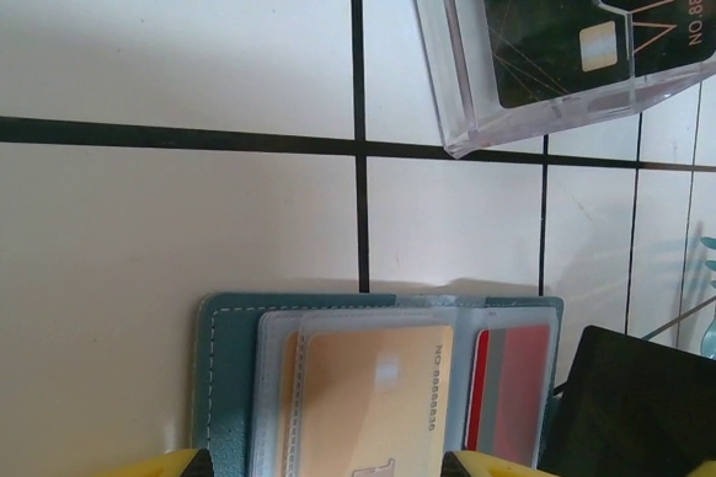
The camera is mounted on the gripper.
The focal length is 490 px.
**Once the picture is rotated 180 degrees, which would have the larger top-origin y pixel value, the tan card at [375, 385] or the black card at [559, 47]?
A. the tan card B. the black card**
B

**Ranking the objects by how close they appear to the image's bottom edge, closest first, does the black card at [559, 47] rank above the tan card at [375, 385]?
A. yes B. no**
B

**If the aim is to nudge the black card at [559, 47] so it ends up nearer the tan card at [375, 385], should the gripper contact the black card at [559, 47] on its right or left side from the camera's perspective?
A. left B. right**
B

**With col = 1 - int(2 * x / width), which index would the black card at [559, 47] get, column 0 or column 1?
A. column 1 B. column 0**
B

